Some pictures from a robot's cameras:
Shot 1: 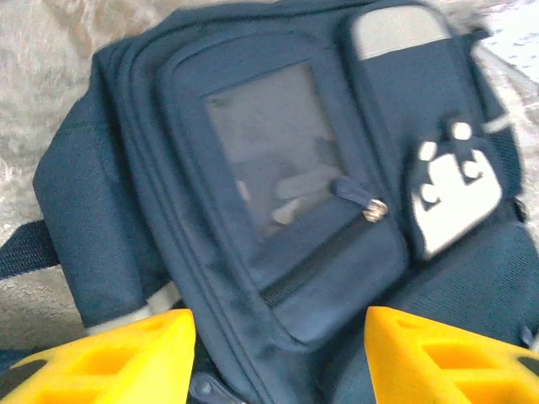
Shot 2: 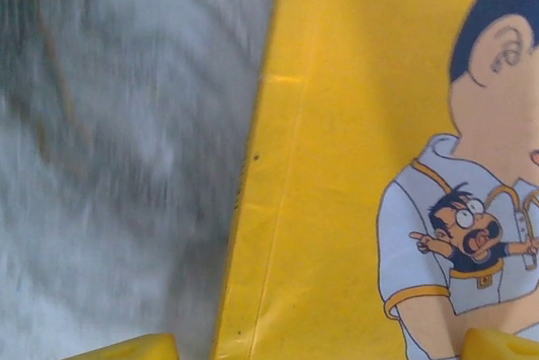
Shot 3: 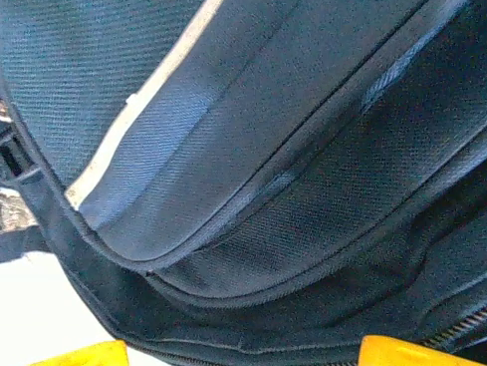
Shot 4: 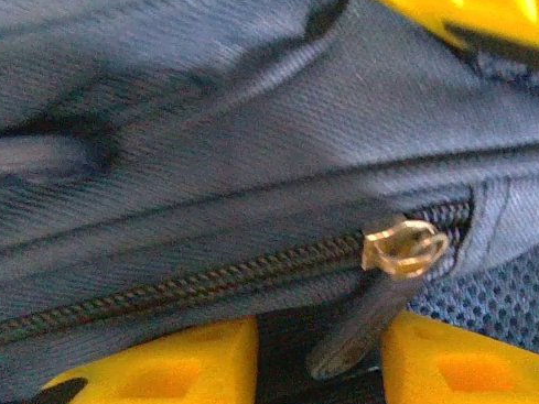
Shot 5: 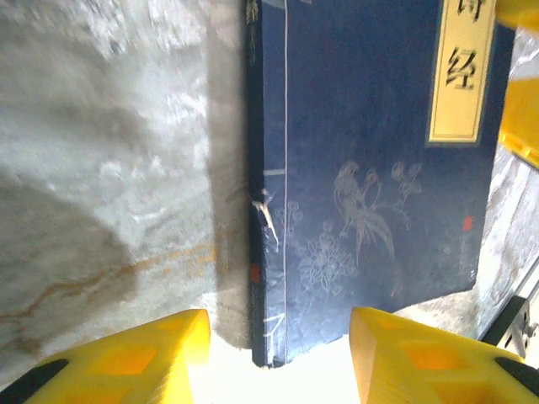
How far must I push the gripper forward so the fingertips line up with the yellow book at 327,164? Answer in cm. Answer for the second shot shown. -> 1.5 cm or so.
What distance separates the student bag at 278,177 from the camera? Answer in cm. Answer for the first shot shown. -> Roughly 19.0 cm from the viewpoint.
